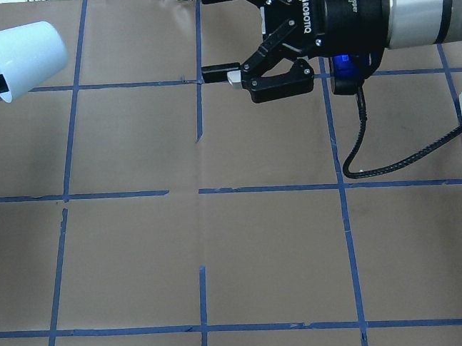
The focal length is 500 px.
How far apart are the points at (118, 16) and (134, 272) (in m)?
0.565
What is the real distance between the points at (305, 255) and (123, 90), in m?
0.474
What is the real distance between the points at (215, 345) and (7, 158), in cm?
51.4
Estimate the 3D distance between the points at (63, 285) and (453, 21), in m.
0.661
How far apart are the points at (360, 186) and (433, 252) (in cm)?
15.9
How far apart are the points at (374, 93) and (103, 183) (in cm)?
53.8
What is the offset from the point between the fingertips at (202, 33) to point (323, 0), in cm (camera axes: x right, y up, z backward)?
10.5, 1.0, 5.8
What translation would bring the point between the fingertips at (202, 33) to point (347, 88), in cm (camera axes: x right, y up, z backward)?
15.3, -4.8, -2.7
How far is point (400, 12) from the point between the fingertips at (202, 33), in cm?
18.2
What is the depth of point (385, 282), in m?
0.800
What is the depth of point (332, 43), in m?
0.455
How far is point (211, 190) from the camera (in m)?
0.884
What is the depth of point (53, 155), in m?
0.931
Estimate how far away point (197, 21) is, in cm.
104.2
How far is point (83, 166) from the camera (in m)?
0.917
